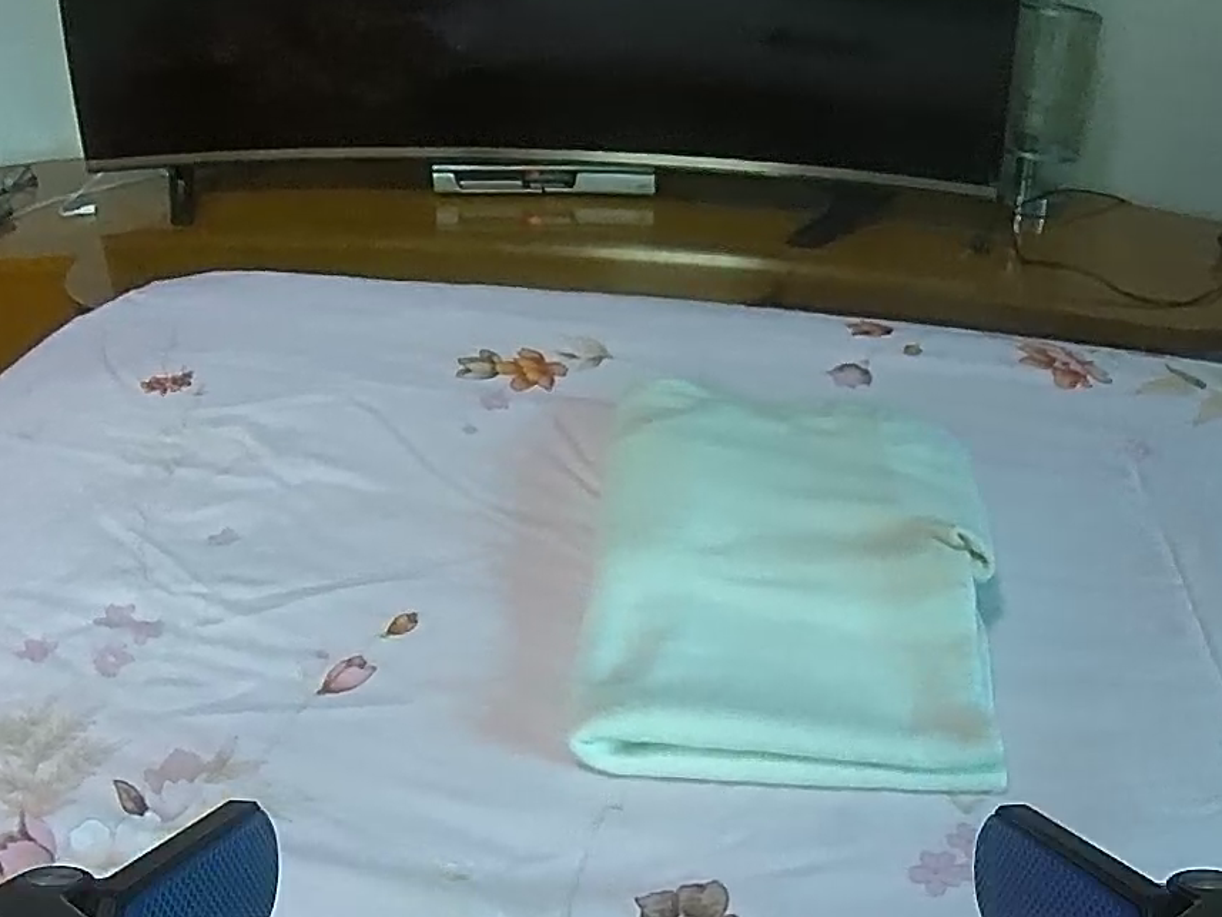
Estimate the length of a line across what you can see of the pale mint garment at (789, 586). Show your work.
Actual size ≈ 17.9 cm
Edge pixels: (596, 574), (978, 598)
Apparent size = √((978 - 596)² + (598 - 574)²) = 383 px
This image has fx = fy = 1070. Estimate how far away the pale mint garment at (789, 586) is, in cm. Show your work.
Depth = focal length × actual size / apparent size = 1070 × 17.9 / 383 = 50.0 cm
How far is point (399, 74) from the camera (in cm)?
117.3
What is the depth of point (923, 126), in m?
1.105
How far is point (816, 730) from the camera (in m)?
0.441
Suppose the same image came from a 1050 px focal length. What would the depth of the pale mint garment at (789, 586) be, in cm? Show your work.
Depth = focal length × actual size / apparent size = 1050 × 17.9 / 383 = 49.1 cm
